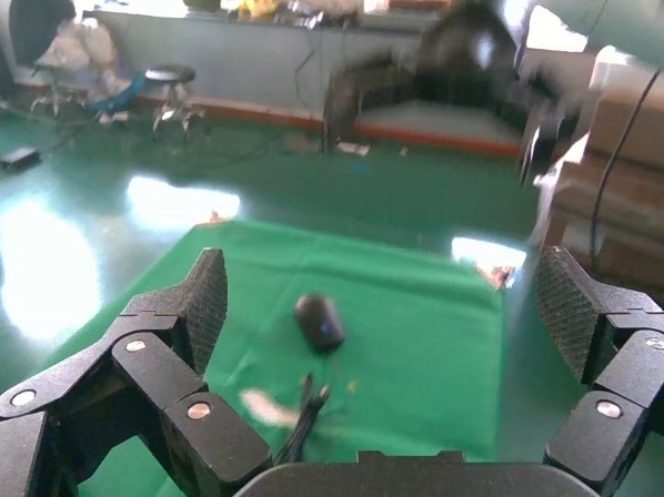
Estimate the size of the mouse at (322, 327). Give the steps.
Physical size ≈ 9.6 cm
Opposite edges: (307, 294), (333, 350)
Apparent size = √((333 - 307)² + (350 - 294)²) = 62 px
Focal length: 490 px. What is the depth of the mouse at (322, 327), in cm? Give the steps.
Depth = focal length × physical size / apparent size = 490 × 9.6 / 62 = 75.9 cm
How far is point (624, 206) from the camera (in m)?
1.925
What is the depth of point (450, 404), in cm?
63.3
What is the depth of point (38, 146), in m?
3.323
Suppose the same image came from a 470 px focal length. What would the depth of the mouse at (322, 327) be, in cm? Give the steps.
Depth = focal length × physical size / apparent size = 470 × 9.6 / 62 = 72.8 cm
